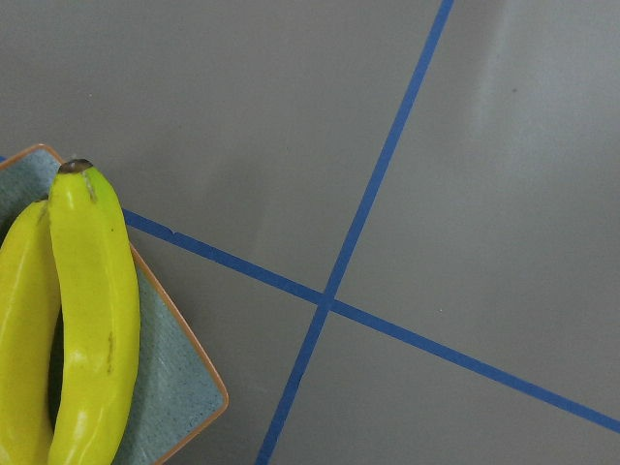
Give the 3D distance separating pixel (573, 428) and pixel (431, 83). (in mm) No need to be exact. 335 millimeters
Depth reading at pixel (88, 104) (mm)? No need to be exact. 352 millimeters
How far off is pixel (441, 105) from whoever took this picture (mm)? No need to be exact. 406 millimeters
How far do you reckon pixel (88, 104) is from pixel (441, 105) (mm)? No need to be exact. 297 millimeters
Depth check: is pixel (58, 224) in front of pixel (588, 237) from the camera's point of view? Return a boolean. True
Please estimate how far pixel (156, 231) lies from pixel (58, 224). (in mm) No need to be exact. 105 millimeters
